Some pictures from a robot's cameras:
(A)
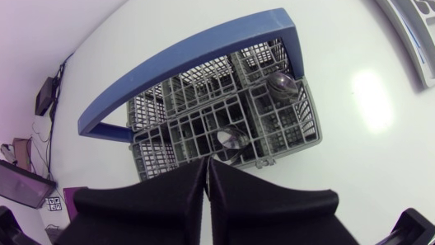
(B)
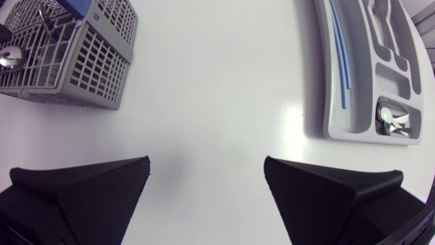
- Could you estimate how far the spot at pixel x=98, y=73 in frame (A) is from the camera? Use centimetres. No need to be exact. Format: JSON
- {"result_cm": 48}
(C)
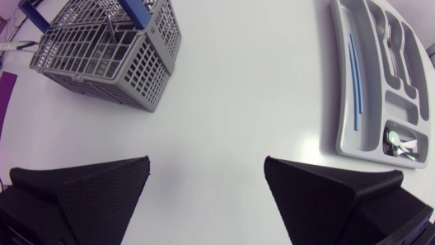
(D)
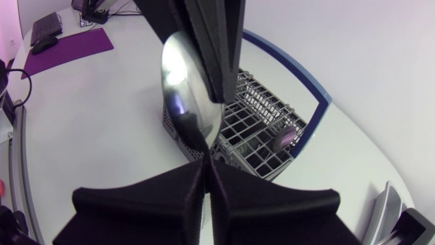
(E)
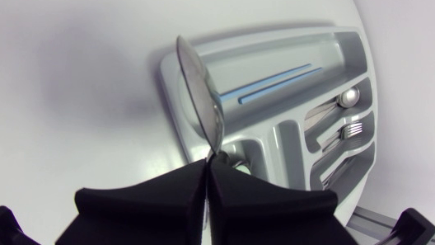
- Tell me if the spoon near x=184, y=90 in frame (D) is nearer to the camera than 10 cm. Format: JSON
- {"result": true}
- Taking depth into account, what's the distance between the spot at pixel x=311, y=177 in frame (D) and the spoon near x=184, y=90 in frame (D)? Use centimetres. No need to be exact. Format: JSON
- {"result_cm": 40}
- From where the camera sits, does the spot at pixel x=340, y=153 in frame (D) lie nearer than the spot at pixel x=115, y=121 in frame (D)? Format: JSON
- {"result": false}
